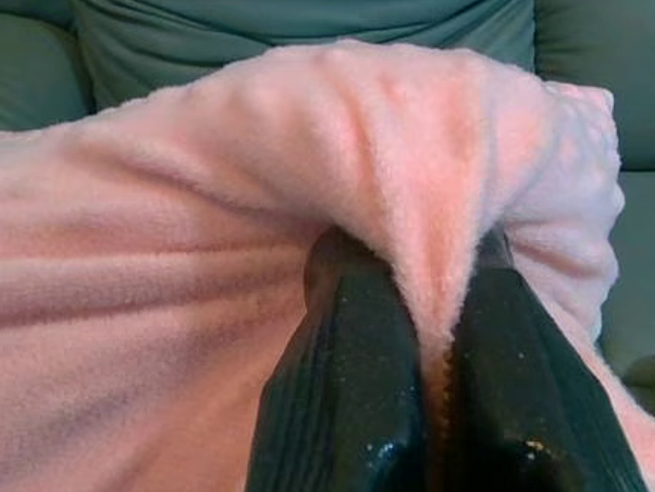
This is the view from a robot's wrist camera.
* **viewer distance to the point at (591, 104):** 14 cm
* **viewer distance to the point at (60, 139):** 13 cm
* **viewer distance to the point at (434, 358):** 7 cm
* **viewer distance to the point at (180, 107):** 12 cm
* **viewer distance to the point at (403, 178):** 8 cm
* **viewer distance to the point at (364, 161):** 9 cm
